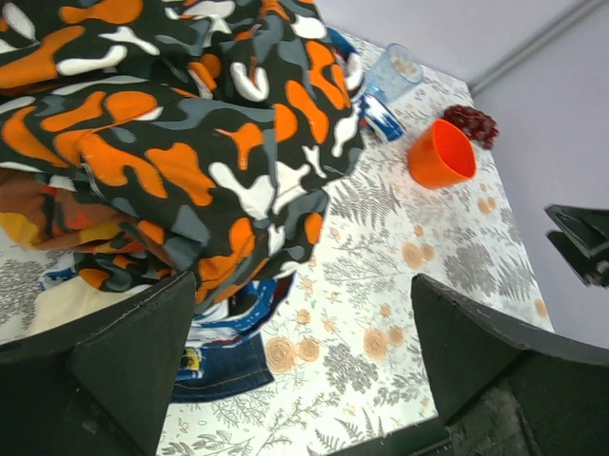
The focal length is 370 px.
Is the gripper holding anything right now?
No, the fingers are open with nothing gripped between them.

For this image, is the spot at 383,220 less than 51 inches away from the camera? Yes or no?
yes

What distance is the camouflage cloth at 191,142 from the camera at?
roughly 7.5 inches

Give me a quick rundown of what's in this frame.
A pile of fabric, topped by an orange, black, gray and white camo-patterned piece, covers the left side of a surface with a floral print. Near the top right are an orange cup-like object, a clear cup-like item, a small blue and white item and a dark red bumpy object. Two dark gripper fingers come in from the bottom, and a plain gray surface runs along the right.

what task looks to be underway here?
Possibly sorting or folding cloth

